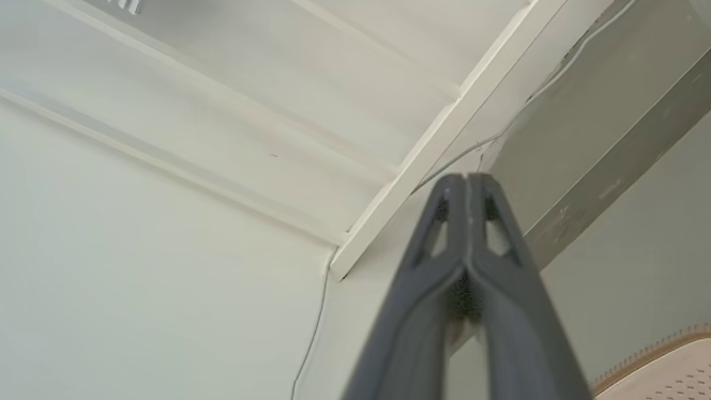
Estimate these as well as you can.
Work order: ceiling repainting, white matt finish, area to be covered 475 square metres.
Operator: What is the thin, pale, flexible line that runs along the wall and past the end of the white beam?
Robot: It appears to be a cable.
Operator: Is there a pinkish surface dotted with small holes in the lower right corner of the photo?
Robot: Yes, a pinkish surface with small holes is visible in the lower right corner.
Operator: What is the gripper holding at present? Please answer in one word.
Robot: Nothing.
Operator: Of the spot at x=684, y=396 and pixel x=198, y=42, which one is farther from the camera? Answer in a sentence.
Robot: In terms of distance to the camera, between pixel x=198, y=42 and the spot at x=684, y=396 the larger belongs to pixel x=198, y=42.
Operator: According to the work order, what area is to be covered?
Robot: 475 square metres.
